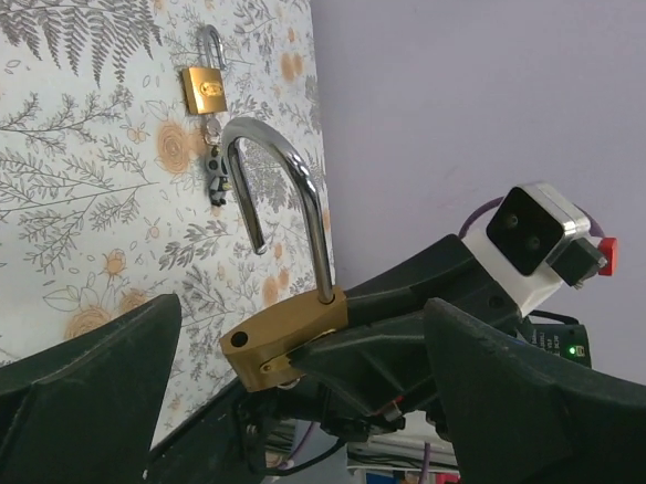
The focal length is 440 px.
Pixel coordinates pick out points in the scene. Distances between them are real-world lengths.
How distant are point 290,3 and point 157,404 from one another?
0.613 m

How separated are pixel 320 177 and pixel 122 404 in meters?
0.616

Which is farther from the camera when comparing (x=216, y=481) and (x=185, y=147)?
(x=216, y=481)

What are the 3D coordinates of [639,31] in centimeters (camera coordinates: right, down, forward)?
(40.9, -27.2, 58.1)

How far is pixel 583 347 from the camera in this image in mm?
279

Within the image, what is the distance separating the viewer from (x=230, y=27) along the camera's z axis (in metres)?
0.461

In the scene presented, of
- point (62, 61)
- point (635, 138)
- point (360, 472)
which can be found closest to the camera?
point (62, 61)

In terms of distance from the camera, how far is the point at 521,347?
98mm

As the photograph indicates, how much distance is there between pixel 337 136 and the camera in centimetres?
73.2

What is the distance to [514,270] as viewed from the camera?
0.254m

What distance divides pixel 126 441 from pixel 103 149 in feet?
0.824

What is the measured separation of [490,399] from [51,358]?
9.4cm

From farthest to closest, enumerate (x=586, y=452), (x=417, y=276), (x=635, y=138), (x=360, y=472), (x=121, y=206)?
(x=360, y=472)
(x=635, y=138)
(x=121, y=206)
(x=417, y=276)
(x=586, y=452)

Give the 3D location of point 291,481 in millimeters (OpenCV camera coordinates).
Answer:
(-42, 321, 569)

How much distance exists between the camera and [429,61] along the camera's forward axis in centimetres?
66.8

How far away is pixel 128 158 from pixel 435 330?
27.6cm

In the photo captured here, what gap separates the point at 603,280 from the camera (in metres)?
0.648

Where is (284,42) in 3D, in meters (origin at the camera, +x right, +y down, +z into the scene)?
(-0.052, -0.269, 0.587)

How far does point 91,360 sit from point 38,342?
206mm

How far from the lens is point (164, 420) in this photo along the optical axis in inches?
13.62

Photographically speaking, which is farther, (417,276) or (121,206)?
(121,206)

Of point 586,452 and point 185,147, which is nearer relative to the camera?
point 586,452

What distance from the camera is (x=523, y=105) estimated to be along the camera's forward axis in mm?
639
